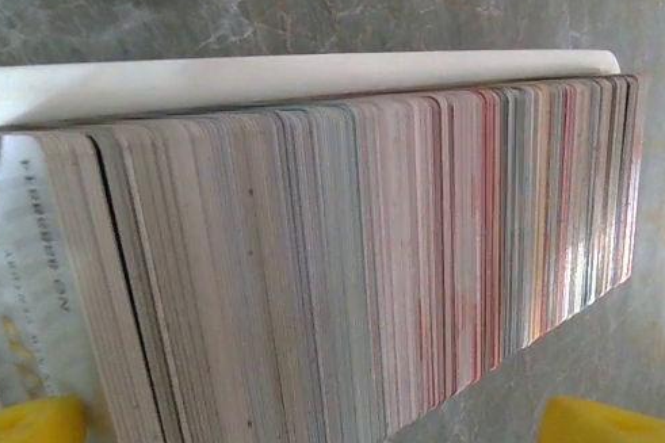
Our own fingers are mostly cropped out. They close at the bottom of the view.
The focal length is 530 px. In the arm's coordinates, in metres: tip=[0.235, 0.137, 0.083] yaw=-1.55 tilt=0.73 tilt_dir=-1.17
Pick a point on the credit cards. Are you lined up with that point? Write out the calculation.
Credit cards: at (348, 294)
Where the gripper would land if it went straight down: (266, 388)
Gap right in the picture ≈ 0.022 m
Gap up in the picture ≈ 0.015 m
Picture right, in the arm's axes = (cos(yaw), sin(yaw)) = (cos(-1.55), sin(-1.55)) = (0.021, -1.000)
Picture up, in the arm's axes = (-sin(yaw), cos(yaw)) = (1.000, 0.021)
Move = gap right * picture right + gap up * picture up = 0.022 * (0.021, -1.000) + 0.015 * (1.000, 0.021) = (0.015, -0.022) m
New position = tip + move = (0.235, 0.137) + (0.015, -0.022) = (0.250, 0.115) m
Distance to move = sqrt(0.015^2 + (-0.022)^2) = 0.027 m
Lined up (within 0.02 m)? 0.027 >= 0.02, so no
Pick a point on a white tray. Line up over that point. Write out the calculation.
White tray: at (213, 86)
Where the gripper would land if it went straight down: (266, 388)
Gap right in the picture ≈ -0.001 m
Gap up in the picture ≈ 0.059 m
Picture right, in the arm's axes = (cos(yaw), sin(yaw)) = (cos(-1.55), sin(-1.55)) = (0.021, -1.000)
Picture up, in the arm's axes = (-sin(yaw), cos(yaw)) = (1.000, 0.021)
Move = gap right * picture right + gap up * picture up = -0.001 * (0.021, -1.000) + 0.059 * (1.000, 0.021) = (0.059, 0.002) m
New position = tip + move = (0.235, 0.137) + (0.059, 0.002) = (0.294, 0.139) m
Distance to move = sqrt(0.059^2 + 0.002^2) = 0.059 m
Lined up to begin with (within 0.02 m)? 0.059 >= 0.02, so no
